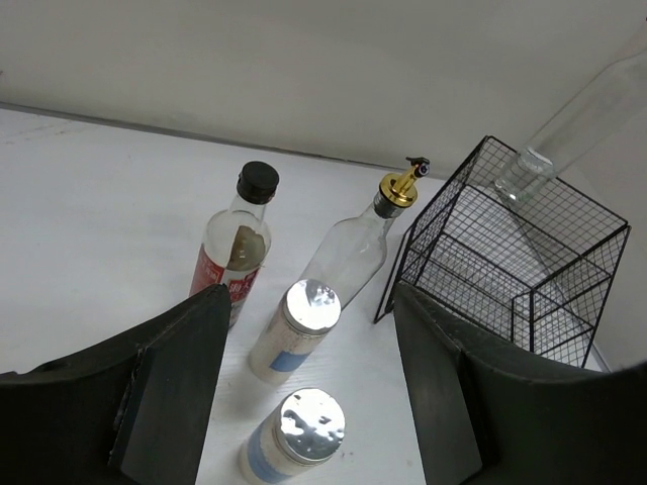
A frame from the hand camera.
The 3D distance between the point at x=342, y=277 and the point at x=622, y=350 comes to 69.1 cm.
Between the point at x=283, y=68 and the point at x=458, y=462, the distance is 65.5 cm.
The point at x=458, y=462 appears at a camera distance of 8.2 cm.
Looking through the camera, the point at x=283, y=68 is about 63.6 cm away.
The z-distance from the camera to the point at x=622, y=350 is 77.0 cm.
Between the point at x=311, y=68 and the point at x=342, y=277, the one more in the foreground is the point at x=342, y=277.
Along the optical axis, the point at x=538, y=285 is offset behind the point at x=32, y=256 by 31.3 cm.
